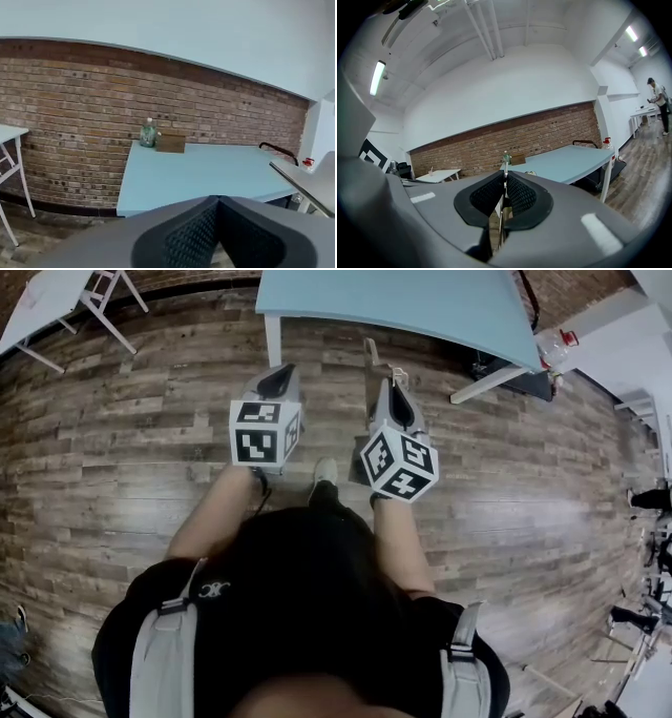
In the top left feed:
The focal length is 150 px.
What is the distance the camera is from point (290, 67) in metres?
1.123

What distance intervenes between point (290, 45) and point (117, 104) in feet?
5.729

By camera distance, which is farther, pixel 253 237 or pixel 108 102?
pixel 108 102

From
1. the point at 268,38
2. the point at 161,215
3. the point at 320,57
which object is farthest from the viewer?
the point at 320,57

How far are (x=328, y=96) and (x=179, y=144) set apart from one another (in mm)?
1984

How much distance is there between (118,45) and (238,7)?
101.1cm

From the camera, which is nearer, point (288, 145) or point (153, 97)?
point (153, 97)

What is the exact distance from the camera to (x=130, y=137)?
125.1 centimetres

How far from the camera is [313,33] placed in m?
1.035

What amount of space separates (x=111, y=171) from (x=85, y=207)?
17.97 inches

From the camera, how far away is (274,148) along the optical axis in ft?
3.743

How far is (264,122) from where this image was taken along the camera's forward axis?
1.380 m

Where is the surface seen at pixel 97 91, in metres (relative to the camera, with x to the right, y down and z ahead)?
(-0.532, -0.304, 1.139)

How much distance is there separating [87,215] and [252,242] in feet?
5.442

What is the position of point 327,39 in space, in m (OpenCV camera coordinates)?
(2.058, -1.296, 1.072)

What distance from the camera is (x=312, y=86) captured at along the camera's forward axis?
1.209 meters

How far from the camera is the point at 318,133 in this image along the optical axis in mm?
1327

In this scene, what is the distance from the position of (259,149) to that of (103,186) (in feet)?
4.813

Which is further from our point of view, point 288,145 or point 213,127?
point 288,145

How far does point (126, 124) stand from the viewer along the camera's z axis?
122.6 cm

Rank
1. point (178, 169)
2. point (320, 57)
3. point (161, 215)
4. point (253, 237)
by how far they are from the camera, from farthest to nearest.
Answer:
1. point (320, 57)
2. point (178, 169)
3. point (161, 215)
4. point (253, 237)

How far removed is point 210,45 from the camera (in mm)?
1010

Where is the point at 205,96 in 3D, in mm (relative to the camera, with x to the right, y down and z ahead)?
(318, -321, 1245)
